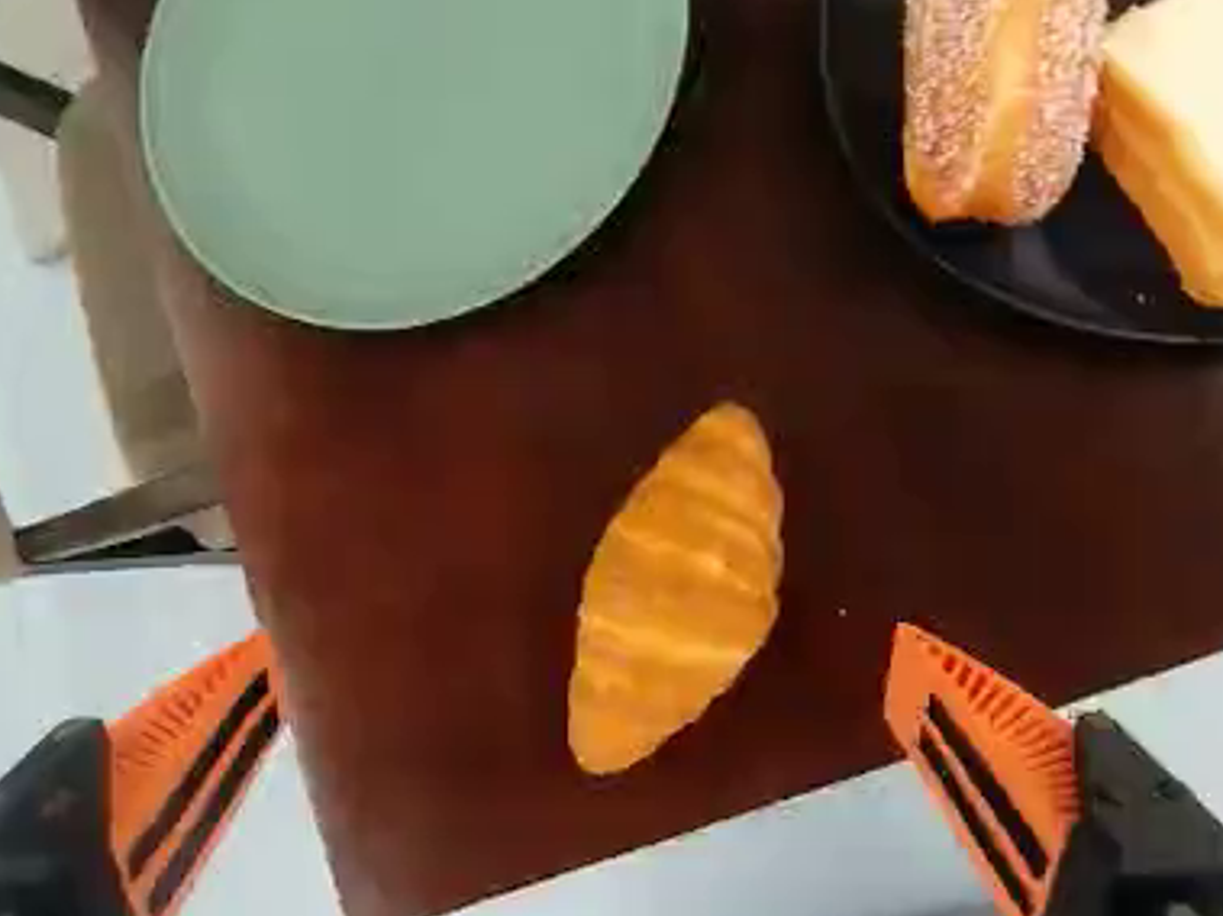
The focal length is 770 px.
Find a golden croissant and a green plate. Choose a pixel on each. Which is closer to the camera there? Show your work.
Golden croissant: pixel (682, 591), depth ≈ 26.5 cm
Green plate: pixel (414, 59), depth ≈ 35.0 cm
Comparison: 26.5 < 35.0
Answer: golden croissant
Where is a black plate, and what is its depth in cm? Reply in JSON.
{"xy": [1137, 304], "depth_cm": 28.3}
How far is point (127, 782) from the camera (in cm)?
12.7
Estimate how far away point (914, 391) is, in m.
0.301
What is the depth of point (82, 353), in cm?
125.2
